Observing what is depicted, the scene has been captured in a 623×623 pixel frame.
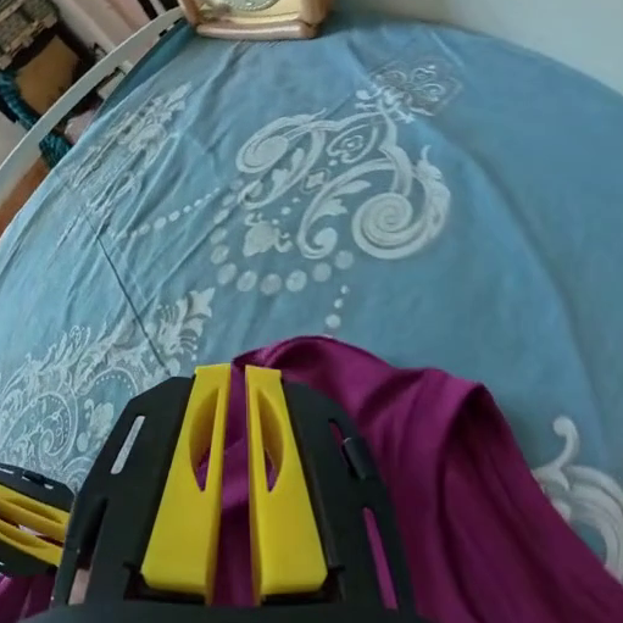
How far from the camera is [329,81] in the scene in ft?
1.748

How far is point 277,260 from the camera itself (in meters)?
0.392

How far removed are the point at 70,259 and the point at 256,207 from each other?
0.398 metres

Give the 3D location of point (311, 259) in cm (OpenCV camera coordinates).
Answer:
(0.1, -5.7, 38.0)

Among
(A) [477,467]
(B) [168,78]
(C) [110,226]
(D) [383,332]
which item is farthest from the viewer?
(B) [168,78]

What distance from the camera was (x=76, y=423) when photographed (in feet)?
1.238

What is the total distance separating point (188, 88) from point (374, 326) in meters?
0.735

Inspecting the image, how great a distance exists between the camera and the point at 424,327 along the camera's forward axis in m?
0.311

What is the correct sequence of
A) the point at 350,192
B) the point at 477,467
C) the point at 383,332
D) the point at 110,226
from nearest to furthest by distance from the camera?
1. the point at 477,467
2. the point at 383,332
3. the point at 350,192
4. the point at 110,226

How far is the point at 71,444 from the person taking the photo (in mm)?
365

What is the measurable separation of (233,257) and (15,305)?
22.11 inches

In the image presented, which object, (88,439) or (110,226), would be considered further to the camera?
(110,226)

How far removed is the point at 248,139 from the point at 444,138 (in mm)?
290

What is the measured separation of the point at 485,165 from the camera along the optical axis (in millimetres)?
375

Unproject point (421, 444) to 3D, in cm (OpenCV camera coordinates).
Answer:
(8.9, 9.8, 25.0)

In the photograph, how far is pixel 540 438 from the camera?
243mm

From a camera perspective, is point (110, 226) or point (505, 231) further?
point (110, 226)

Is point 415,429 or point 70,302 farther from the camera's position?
point 70,302

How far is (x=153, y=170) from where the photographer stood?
0.577 meters

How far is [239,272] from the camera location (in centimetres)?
40.0

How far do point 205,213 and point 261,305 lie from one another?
0.621 feet

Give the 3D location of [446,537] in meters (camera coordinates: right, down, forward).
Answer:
(0.115, 0.166, 0.224)

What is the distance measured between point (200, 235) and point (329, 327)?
23.3cm
